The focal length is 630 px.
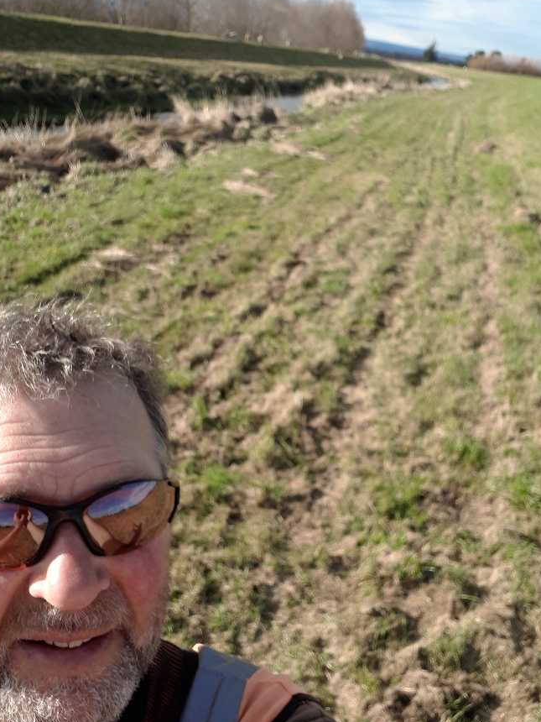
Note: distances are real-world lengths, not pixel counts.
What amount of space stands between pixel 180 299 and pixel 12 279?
1652 millimetres

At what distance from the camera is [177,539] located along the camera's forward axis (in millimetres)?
3479

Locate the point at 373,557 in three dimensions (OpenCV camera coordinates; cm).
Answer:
(57, 108, 351)

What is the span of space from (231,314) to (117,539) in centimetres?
478

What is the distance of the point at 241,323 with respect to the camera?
5.93 m

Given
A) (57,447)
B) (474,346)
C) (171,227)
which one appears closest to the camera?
(57,447)

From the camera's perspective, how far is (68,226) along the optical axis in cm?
754

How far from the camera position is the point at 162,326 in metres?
5.68

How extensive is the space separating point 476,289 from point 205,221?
3586 millimetres

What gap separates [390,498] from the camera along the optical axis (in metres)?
3.94

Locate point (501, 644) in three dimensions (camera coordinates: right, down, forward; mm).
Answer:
(1066, 1313, 2980)

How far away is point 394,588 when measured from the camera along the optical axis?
331cm

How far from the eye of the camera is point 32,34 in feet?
86.8

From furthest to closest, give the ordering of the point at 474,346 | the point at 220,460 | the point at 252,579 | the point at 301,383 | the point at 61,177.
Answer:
the point at 61,177 > the point at 474,346 > the point at 301,383 > the point at 220,460 > the point at 252,579

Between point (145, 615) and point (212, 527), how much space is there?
228 cm

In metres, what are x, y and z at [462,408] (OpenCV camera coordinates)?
(1.47, 0.37, 4.96)

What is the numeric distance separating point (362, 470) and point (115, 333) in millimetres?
2560

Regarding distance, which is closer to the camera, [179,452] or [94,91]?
[179,452]

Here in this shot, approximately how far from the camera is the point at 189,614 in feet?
9.98

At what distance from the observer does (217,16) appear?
54137mm

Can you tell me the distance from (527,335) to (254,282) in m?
2.78

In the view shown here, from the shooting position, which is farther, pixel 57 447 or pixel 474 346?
pixel 474 346

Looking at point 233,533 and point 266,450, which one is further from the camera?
point 266,450
